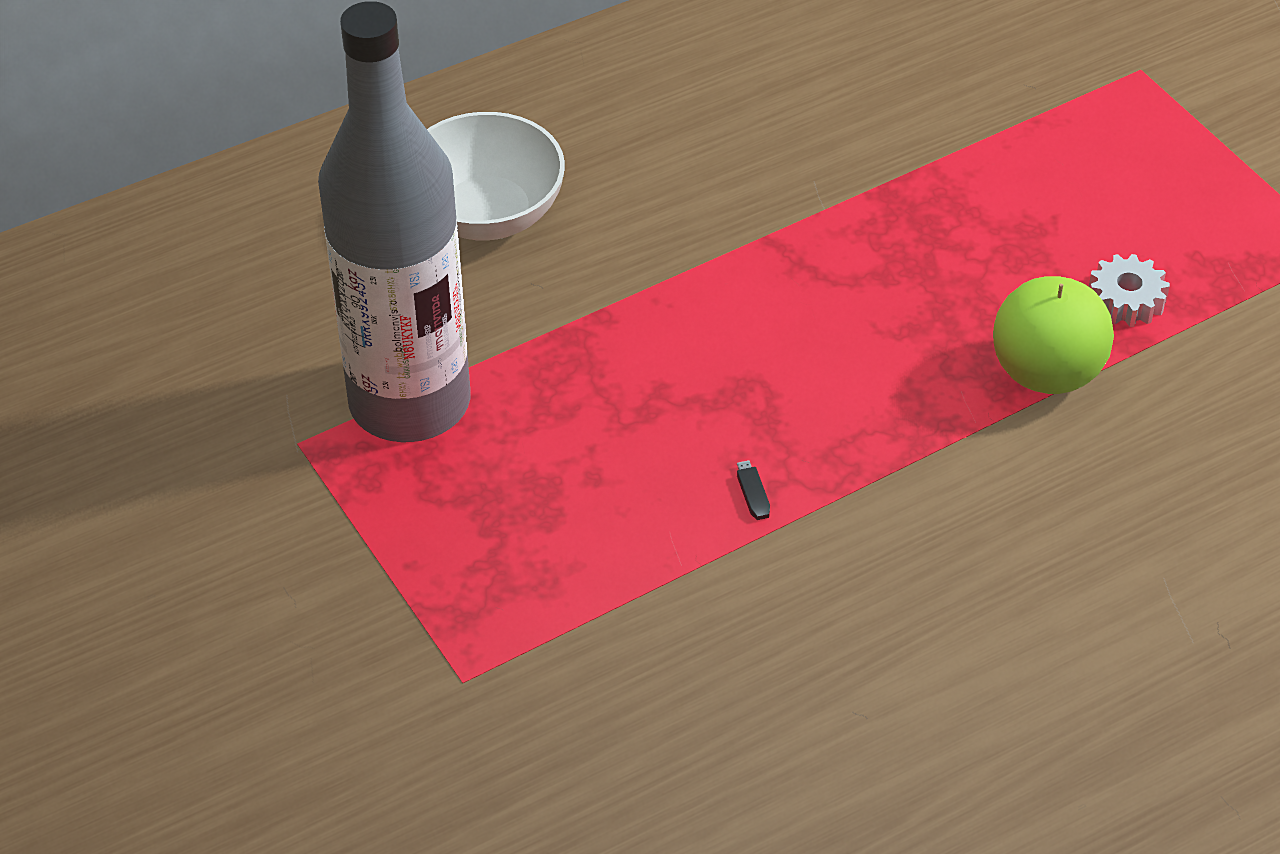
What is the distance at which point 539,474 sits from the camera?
158.6cm

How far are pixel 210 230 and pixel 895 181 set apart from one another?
454 millimetres

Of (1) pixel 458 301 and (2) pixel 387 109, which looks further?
(1) pixel 458 301

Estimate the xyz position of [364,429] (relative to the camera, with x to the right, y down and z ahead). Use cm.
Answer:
(-16.9, 0.2, 161.0)

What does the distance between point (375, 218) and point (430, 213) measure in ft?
0.104

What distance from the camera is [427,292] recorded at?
4.967 ft

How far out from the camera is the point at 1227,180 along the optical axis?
5.743 ft

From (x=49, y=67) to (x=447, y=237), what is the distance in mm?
497

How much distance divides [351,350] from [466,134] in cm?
24.6

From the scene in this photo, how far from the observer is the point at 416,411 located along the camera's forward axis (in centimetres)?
158.4

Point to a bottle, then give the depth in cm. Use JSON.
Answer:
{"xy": [393, 247], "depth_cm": 147.8}

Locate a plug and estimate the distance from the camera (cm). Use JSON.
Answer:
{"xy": [753, 490], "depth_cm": 156.9}

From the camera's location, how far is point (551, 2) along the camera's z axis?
2.070m

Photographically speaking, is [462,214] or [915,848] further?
[462,214]

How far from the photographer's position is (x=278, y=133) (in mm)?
1787

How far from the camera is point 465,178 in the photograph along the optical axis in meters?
1.750

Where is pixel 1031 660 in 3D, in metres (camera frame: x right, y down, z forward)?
(0.222, 0.133, 1.494)

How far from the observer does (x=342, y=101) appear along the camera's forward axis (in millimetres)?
2028

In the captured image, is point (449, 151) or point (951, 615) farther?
point (449, 151)
